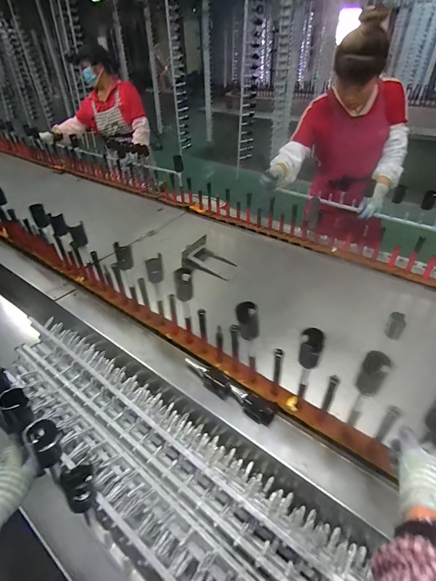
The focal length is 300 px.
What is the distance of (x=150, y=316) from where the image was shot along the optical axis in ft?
2.79

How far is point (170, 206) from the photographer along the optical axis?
4.726 feet

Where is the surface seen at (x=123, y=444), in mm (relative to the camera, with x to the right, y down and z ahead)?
(-217, 354, 706)

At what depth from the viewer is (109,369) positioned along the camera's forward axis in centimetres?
81.1

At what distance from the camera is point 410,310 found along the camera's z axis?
93.0 centimetres

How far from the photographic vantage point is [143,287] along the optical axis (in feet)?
2.65

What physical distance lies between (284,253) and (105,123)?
66.48 inches

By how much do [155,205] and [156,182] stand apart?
18.7cm

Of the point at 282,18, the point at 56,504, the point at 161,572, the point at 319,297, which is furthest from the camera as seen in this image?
the point at 282,18

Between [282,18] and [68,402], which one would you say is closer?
[68,402]

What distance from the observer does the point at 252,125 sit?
93.66 inches

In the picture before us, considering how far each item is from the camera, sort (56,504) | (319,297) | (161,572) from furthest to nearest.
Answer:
(319,297) > (56,504) > (161,572)

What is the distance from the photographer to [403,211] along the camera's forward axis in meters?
1.21

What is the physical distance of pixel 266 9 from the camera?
213.7 centimetres

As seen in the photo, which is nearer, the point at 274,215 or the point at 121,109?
the point at 274,215

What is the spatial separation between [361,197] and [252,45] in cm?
157.8

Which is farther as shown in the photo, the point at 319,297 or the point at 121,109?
the point at 121,109

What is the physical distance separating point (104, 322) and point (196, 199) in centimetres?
83.0

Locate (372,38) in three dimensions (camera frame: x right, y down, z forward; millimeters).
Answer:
(492, -805, 926)

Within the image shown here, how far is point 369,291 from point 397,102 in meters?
0.85

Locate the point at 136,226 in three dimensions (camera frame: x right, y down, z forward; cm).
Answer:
(-39.7, -31.2, 146.1)

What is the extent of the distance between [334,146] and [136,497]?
4.980 feet

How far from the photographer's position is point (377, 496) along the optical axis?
0.56 meters
